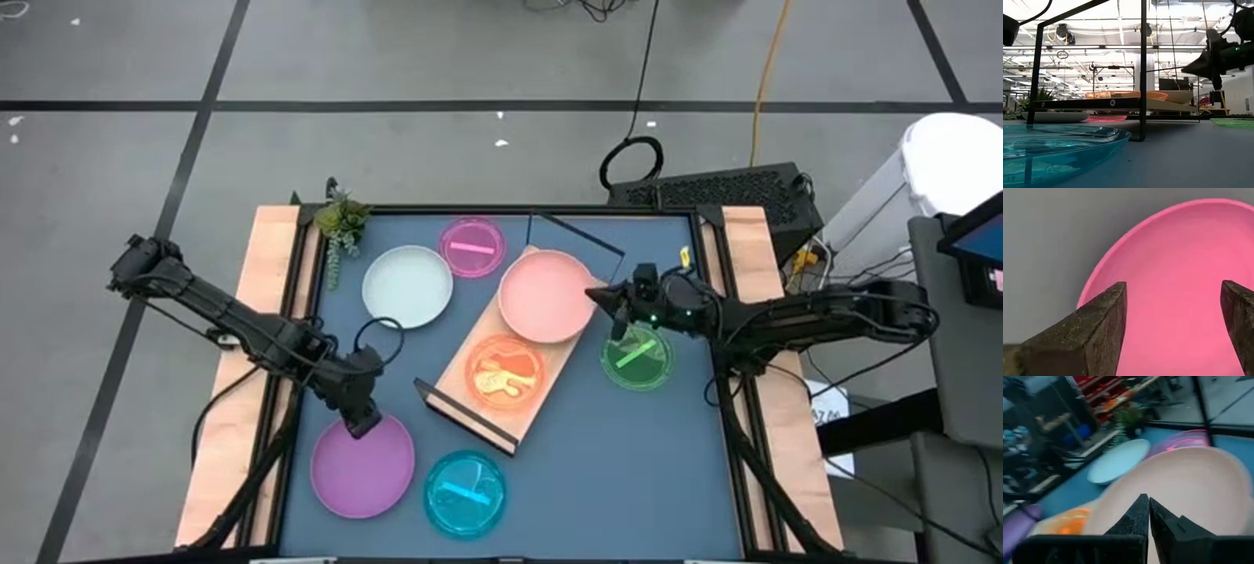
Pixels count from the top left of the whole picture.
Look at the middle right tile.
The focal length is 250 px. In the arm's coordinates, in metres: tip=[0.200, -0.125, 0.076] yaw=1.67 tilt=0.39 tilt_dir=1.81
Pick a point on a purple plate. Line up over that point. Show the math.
Purple plate: at (1198, 286)
Spot straight below the gripper: (1134, 252)
Error right in the image ≈ 0.058 m
Error up in the image ≈ -0.039 m
Image right, in the arm's axes = (cos(yaw), sin(yaw)) = (cos(1.67), sin(1.67)) = (-0.099, 0.995)
Image up, in the arm's axes = (-sin(yaw), cos(yaw)) = (-0.995, -0.099)
Move = error right · image right + error up · image up = 0.058 · (-0.099, 0.995) + (-0.039) · (-0.995, -0.099) = (0.033, 0.062) m
Target = tip + move = (0.200, -0.125) + (0.033, 0.062) = (0.233, -0.063) m
Distance to move = √(0.033² + 0.062²) = 0.070 m
Lined up before the move (within 0.02 m)? 0.070 ≥ 0.02, so no
